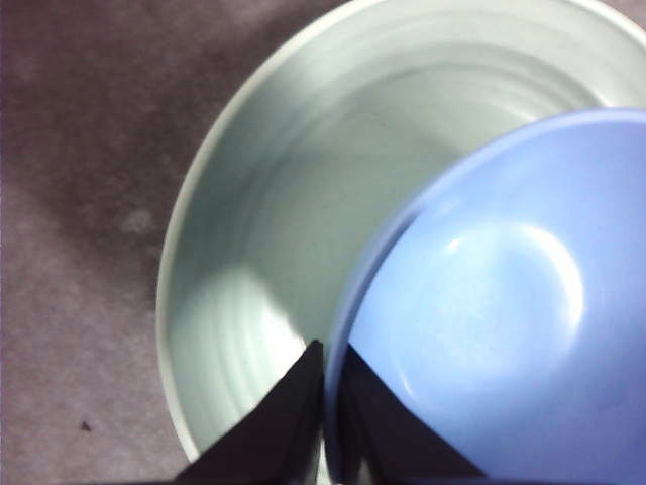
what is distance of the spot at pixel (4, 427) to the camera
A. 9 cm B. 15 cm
B.
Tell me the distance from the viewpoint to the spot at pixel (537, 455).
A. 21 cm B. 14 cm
B.
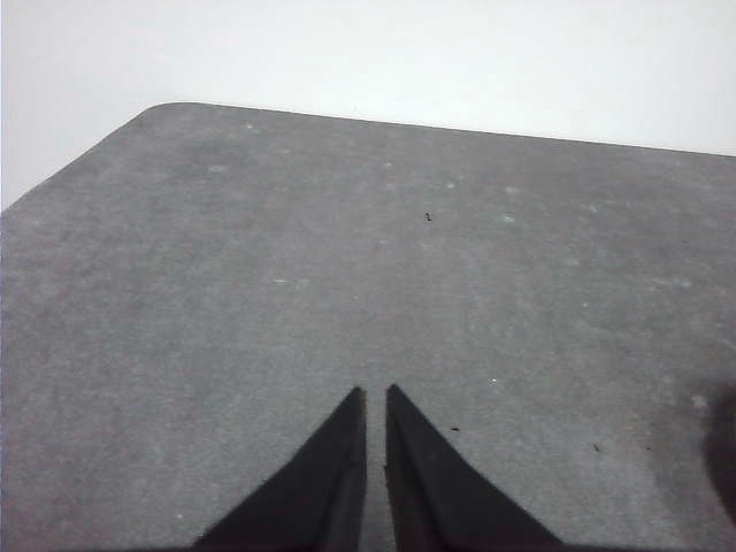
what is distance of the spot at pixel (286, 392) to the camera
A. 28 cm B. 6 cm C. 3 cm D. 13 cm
A.
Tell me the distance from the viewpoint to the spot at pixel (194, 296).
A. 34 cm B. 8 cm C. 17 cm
A.
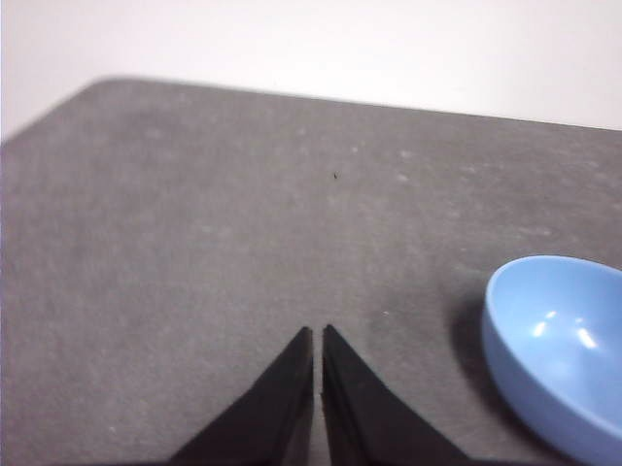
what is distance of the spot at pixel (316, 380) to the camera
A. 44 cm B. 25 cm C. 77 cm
B.
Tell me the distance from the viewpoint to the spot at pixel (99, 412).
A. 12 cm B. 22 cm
B.
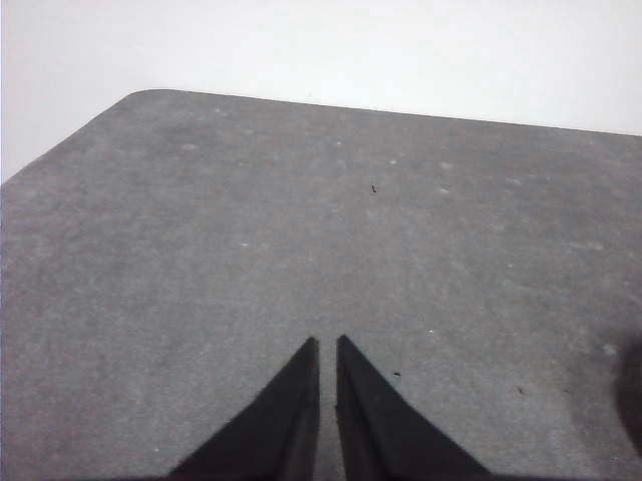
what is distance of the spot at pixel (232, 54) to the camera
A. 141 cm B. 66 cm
B.
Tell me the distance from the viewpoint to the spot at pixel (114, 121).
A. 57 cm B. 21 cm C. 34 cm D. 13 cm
A.
